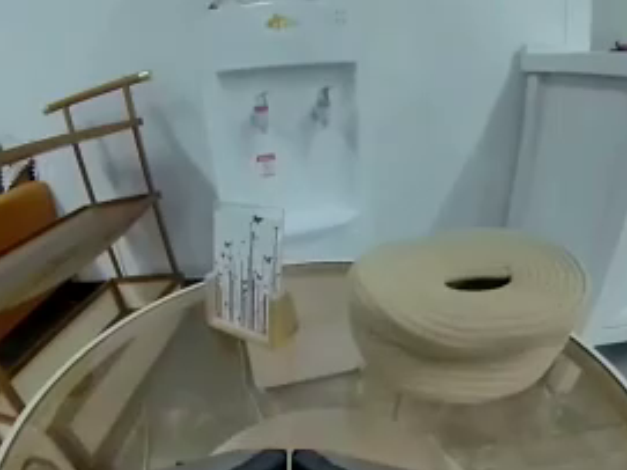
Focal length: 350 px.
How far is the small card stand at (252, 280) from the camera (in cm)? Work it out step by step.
Physical size ≈ 14.4 cm
Endpoints: (252, 207), (252, 341)
Size in the image = 341 − 207 = 134 px
Distance from the camera = focal length × physical size ÷ size in the image = 350 × 14.4 ÷ 134 = 37.6 cm
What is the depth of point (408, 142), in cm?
93.5
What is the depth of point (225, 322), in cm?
39.7
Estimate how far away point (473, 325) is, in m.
0.233
